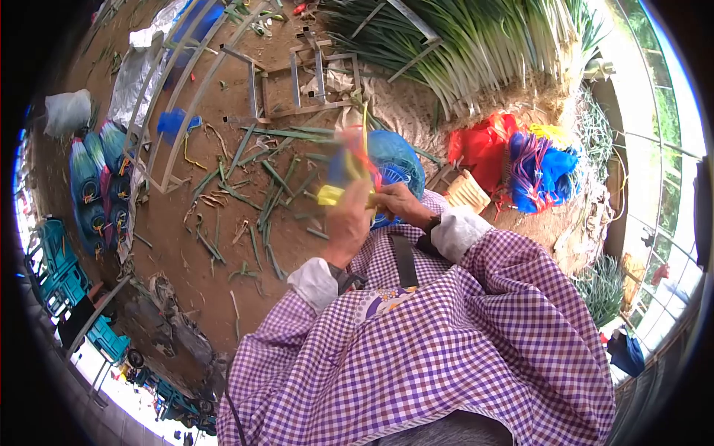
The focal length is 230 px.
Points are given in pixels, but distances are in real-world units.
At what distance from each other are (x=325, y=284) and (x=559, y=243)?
242.2 centimetres

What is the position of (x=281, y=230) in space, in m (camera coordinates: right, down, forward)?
(-0.536, 0.098, 1.426)

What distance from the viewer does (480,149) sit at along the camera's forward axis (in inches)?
47.02

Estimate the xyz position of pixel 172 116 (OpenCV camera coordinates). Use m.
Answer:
(-1.196, -0.618, 0.945)

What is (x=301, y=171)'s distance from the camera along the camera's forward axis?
1282 millimetres

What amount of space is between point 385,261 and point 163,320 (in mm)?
2280

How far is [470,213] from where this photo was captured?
381 millimetres

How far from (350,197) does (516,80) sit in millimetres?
1018

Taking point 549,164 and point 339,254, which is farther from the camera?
point 549,164

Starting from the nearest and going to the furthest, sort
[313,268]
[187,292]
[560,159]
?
[313,268]
[560,159]
[187,292]

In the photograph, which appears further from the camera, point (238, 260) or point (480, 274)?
point (238, 260)

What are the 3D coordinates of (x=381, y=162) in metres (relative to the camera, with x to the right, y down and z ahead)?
(0.044, -0.133, 0.565)

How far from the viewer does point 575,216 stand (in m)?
1.535

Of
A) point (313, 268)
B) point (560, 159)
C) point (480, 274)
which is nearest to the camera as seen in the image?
point (480, 274)

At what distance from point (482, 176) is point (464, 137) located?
310mm

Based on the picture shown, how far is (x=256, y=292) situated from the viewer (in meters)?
1.602

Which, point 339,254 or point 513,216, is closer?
point 339,254

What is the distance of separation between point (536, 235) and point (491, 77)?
1.474m

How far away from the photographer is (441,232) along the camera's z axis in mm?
400

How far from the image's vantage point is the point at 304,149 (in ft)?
4.059

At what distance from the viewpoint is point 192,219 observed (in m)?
1.379

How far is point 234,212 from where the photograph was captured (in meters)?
1.372

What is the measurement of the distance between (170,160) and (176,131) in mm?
211
